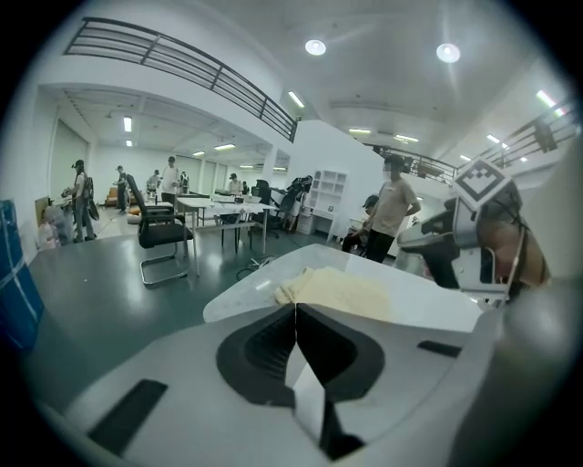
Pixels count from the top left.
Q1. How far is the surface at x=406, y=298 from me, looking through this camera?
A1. About 37 cm.

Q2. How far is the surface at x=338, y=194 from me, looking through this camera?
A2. About 375 cm.

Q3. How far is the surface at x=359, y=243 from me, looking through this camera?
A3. About 234 cm.

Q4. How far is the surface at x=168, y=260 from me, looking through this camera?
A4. About 136 cm.

